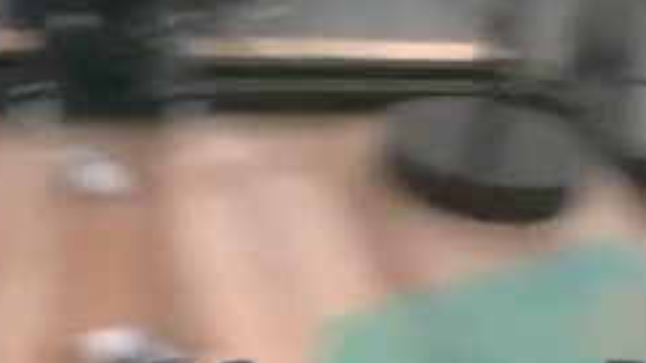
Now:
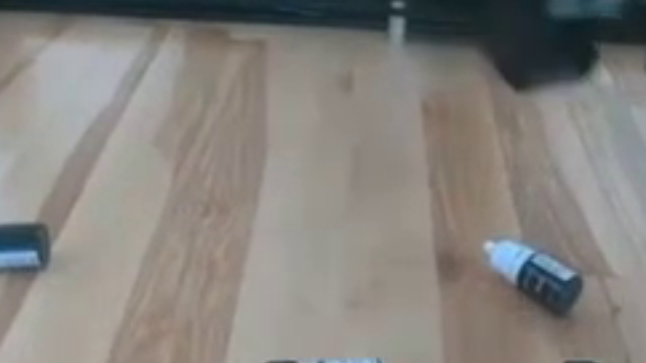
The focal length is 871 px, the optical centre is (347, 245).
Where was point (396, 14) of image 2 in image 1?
[43, 96]
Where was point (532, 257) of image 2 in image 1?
[139, 341]
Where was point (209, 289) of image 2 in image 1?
out of view
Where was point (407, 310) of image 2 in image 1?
out of view
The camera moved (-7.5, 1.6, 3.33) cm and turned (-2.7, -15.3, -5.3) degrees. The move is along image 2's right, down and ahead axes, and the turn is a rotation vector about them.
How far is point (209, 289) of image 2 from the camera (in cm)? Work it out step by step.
In image 1: out of view, so can't triangulate
Estimated depth ≈ 38.1 cm
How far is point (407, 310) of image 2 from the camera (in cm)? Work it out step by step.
In image 1: out of view, so can't triangulate
Estimated depth ≈ 37.5 cm
